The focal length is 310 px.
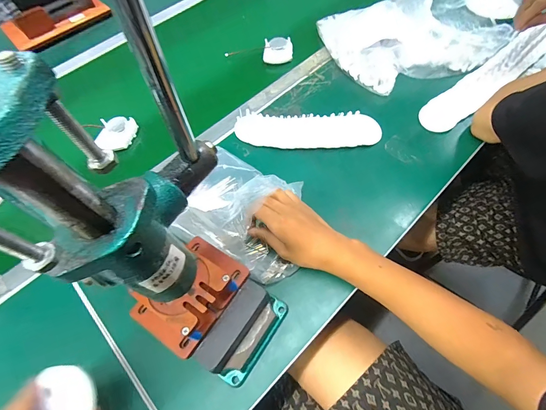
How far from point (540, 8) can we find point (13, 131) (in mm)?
718

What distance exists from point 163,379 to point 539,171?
0.59m

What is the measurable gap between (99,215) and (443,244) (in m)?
0.68

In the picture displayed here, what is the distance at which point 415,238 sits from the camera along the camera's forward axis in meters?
0.72

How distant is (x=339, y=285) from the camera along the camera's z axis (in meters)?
0.40

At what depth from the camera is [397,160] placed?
1.613 feet

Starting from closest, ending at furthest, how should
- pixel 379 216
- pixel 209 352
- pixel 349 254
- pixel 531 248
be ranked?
pixel 209 352 → pixel 349 254 → pixel 379 216 → pixel 531 248

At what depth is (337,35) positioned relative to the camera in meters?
0.62

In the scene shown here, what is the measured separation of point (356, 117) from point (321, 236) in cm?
24.1

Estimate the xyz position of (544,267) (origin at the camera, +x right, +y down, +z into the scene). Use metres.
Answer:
(0.559, 0.128, 0.579)

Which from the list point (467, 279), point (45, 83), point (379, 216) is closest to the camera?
point (45, 83)

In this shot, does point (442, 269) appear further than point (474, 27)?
Yes

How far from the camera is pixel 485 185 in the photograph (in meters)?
0.66

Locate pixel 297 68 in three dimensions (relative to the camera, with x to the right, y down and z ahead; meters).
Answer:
(0.054, -0.283, 0.637)

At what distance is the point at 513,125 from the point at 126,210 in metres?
0.50

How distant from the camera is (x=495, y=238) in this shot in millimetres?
614

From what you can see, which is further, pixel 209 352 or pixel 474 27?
pixel 474 27

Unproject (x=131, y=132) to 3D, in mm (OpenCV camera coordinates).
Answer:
(-255, -134, 595)

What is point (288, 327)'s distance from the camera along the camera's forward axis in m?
0.39

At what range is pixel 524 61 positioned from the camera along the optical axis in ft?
1.81

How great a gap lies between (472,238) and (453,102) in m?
0.29

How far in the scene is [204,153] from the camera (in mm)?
249

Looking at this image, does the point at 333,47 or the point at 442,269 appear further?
the point at 442,269
